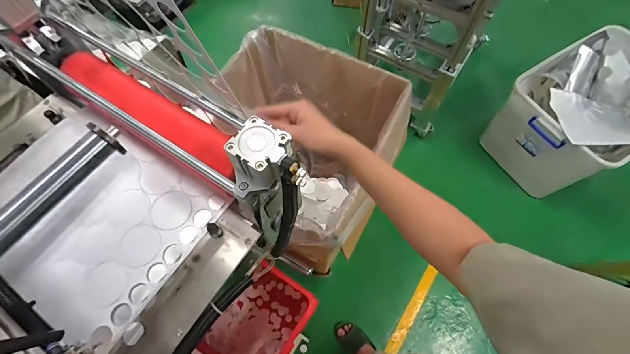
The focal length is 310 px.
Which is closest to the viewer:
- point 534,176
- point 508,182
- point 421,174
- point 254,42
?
point 254,42

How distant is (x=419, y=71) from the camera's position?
133.4 cm

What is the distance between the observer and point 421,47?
1425 millimetres

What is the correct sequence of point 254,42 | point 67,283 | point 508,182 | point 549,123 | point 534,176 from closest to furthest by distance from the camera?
point 67,283, point 254,42, point 549,123, point 534,176, point 508,182

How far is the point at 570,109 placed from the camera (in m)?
1.263

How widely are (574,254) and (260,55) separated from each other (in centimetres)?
186.0

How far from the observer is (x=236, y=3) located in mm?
2368

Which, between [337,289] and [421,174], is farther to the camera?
[421,174]

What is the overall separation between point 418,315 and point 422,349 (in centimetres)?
12.7

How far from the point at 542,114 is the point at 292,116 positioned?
1.219 m

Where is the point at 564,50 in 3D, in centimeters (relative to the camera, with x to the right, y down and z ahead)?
(112.3, -57.0, 142.2)

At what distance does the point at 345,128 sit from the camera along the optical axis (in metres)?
1.236

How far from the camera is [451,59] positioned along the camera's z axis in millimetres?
1207

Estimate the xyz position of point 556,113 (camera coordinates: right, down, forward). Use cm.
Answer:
(99.1, -25.9, 129.7)

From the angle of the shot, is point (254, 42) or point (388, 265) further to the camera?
point (388, 265)

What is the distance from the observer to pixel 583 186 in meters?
1.365

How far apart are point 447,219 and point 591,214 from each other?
5.230 ft

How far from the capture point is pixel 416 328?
4.298 ft

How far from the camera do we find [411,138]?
1.823 metres

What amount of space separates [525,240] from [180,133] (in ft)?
6.090

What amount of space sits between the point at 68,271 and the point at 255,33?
837 mm

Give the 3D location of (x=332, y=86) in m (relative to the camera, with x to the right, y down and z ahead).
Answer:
(0.061, -0.312, 1.080)

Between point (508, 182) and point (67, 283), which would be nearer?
point (67, 283)
